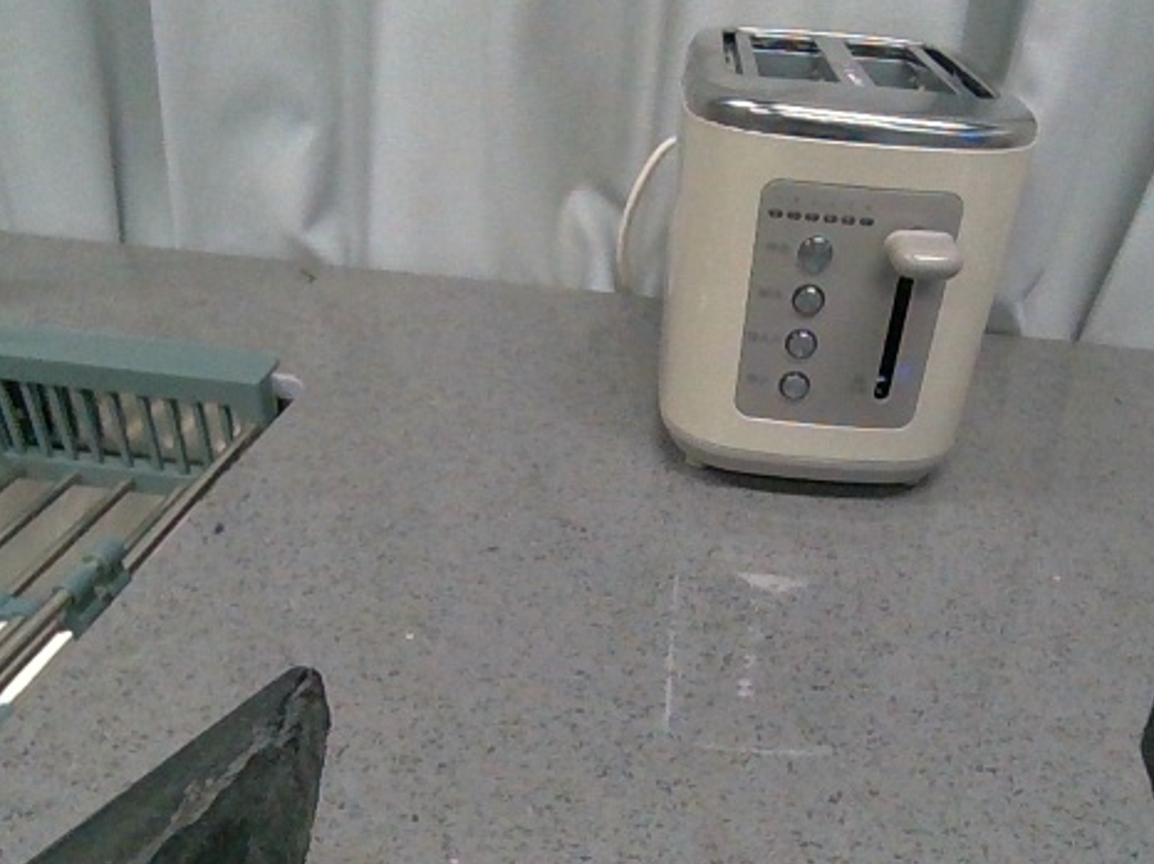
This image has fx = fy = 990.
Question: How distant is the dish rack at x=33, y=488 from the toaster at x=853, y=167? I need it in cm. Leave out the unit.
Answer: 53.9

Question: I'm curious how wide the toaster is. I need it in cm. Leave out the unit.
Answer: 14.6

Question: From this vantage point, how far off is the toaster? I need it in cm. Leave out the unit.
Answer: 40.2

